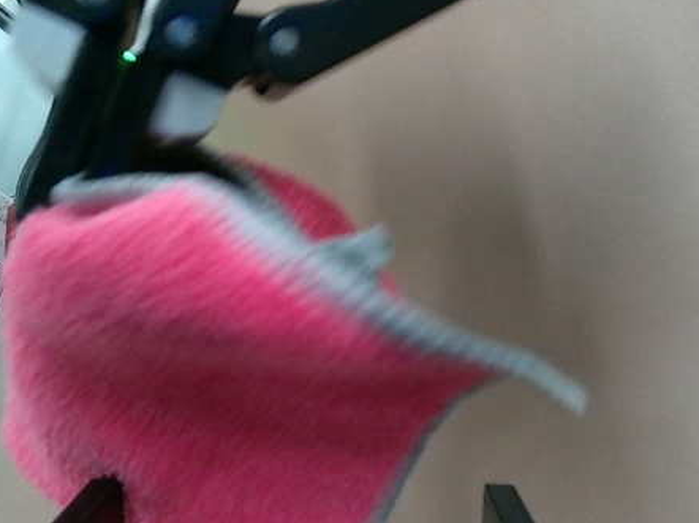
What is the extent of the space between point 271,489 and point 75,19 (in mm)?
118

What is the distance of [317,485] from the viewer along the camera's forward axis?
0.15 metres

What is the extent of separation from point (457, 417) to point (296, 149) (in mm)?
312

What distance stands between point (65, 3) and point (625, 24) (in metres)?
0.45

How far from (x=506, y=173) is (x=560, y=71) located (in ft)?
0.31

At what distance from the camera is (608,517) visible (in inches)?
12.84

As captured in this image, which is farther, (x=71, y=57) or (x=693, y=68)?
(x=693, y=68)

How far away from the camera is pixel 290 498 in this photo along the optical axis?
14.9cm

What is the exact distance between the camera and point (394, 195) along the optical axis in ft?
1.65

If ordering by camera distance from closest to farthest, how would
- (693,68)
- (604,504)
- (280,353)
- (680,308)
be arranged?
1. (280,353)
2. (604,504)
3. (680,308)
4. (693,68)

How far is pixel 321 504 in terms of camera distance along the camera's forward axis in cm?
14.9

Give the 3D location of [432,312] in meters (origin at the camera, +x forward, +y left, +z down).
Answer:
(0.437, -0.059, 0.036)

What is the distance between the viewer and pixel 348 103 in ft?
1.91

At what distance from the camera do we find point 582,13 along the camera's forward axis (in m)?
0.49

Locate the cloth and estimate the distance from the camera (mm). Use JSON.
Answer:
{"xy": [204, 398], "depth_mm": 139}

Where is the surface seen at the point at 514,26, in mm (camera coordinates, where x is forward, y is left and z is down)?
(521, -140, -200)

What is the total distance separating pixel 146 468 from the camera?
0.481 ft

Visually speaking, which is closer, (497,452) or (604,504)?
(604,504)
